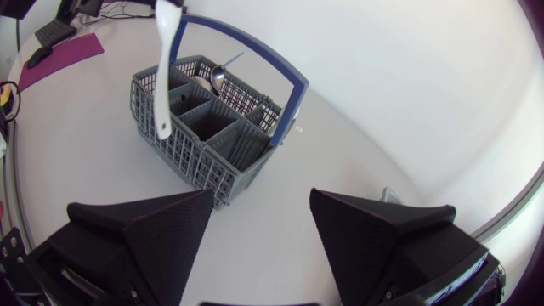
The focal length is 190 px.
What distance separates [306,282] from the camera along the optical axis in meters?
0.241

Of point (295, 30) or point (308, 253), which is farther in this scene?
point (295, 30)

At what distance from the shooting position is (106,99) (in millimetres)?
308

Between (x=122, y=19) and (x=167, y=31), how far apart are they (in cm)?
90.5

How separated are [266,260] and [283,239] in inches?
1.87

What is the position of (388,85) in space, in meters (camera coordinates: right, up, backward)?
(0.427, 0.200, -0.547)

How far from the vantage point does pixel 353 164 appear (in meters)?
0.498

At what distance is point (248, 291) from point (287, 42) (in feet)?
2.529

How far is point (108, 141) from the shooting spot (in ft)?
0.847

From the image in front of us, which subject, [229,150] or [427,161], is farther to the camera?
[427,161]

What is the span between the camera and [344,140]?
56.0 cm

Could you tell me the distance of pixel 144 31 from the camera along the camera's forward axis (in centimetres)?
56.1

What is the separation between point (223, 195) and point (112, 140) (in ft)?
0.758

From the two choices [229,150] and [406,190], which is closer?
[229,150]

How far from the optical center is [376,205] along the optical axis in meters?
0.066

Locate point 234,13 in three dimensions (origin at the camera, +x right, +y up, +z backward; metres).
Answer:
(-0.137, 0.596, -0.733)

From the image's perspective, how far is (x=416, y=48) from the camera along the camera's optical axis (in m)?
0.427
